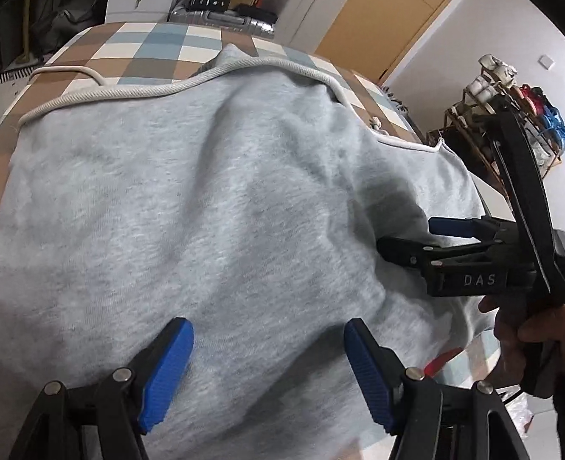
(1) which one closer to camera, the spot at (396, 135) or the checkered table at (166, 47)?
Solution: The checkered table at (166, 47)
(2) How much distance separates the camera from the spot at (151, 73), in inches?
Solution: Roughly 9.7 inches
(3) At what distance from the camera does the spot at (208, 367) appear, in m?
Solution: Roughly 0.095 meters
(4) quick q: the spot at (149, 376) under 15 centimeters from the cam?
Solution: Yes
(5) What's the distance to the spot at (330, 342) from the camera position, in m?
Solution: Roughly 0.115 meters
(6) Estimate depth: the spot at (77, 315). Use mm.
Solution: Roughly 80 millimeters
